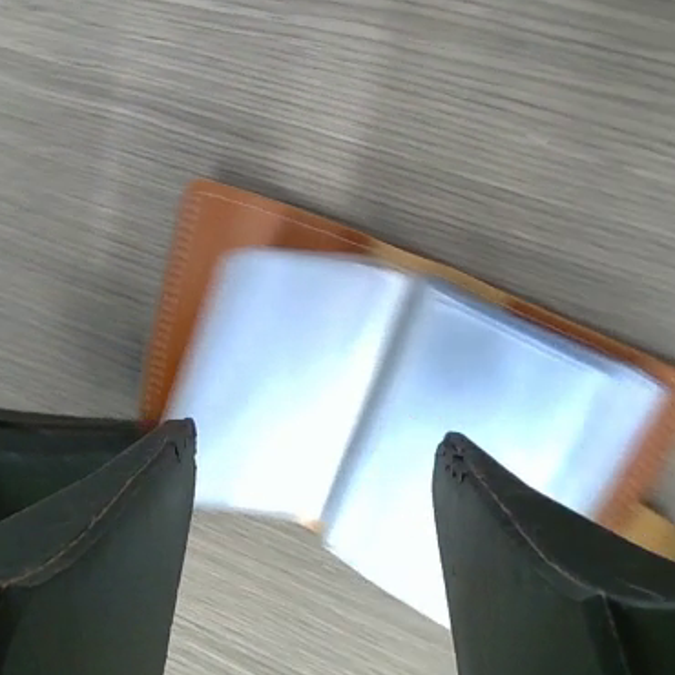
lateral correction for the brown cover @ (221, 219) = Left: 2.9 cm.
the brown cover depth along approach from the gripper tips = 9.2 cm.
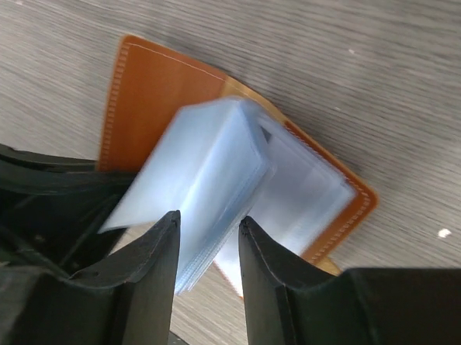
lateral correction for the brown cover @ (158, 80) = Left: 2.6 cm.
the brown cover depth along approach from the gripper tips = 6.0 cm.
